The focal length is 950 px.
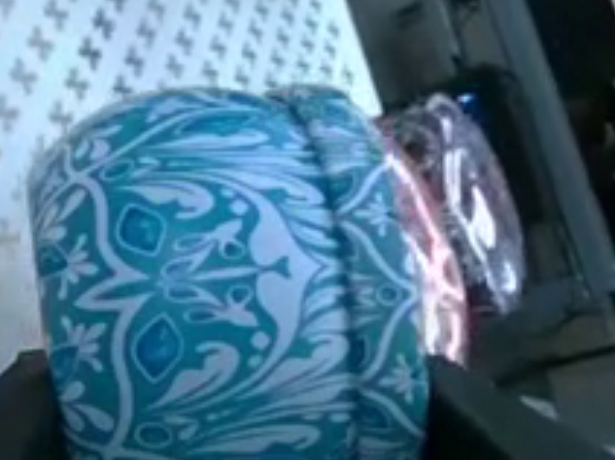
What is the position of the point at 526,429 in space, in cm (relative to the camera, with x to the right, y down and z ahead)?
(1.9, 1.8, 8.9)

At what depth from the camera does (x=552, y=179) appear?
2.956 meters

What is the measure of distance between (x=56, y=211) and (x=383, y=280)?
3.4 centimetres

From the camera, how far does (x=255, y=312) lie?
91 mm

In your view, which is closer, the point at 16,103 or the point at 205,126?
the point at 205,126

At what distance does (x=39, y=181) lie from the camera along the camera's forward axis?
0.102m

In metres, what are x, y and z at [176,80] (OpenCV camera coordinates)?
(-0.031, -0.035, 0.222)

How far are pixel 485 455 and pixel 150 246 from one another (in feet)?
0.119

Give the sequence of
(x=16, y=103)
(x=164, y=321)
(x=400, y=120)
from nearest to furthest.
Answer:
(x=164, y=321) < (x=16, y=103) < (x=400, y=120)

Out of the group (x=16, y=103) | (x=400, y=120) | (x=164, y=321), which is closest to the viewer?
(x=164, y=321)

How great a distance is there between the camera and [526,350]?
334.4cm

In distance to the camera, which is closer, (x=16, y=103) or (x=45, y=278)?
(x=45, y=278)

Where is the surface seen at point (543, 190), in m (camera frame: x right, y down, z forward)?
(0.687, -0.117, 2.969)

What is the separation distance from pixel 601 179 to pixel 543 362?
0.665 m

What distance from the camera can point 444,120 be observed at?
0.851ft

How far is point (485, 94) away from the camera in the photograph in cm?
291.2

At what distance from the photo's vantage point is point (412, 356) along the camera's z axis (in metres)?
0.094

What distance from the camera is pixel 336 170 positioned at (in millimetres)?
98

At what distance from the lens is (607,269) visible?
293.0cm

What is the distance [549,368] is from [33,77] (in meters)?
3.383

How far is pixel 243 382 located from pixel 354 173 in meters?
0.024

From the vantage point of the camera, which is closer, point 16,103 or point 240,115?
point 240,115

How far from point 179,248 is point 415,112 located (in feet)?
0.574
